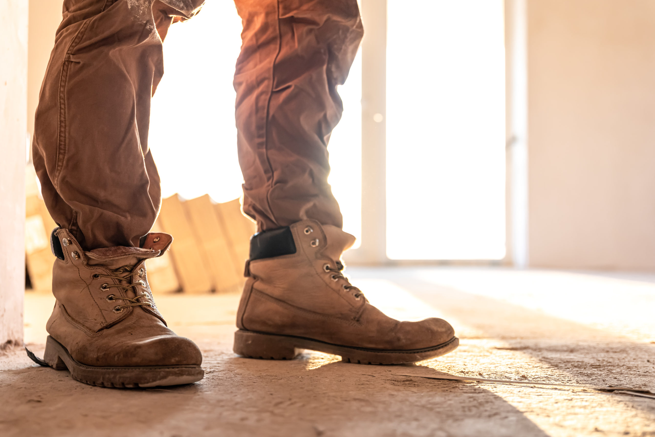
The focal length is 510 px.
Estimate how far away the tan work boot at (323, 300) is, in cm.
80.9
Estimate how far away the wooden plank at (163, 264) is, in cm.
217.8
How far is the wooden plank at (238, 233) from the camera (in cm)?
223.4
